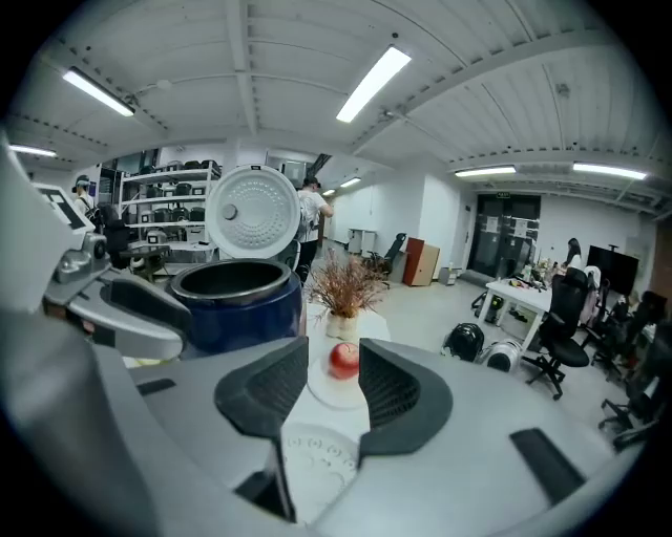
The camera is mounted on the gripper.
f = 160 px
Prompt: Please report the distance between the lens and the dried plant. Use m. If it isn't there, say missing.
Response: approximately 0.38 m

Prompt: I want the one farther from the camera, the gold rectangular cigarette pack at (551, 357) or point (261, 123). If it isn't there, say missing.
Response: missing

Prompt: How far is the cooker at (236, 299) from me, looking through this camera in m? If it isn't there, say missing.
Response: approximately 0.19 m

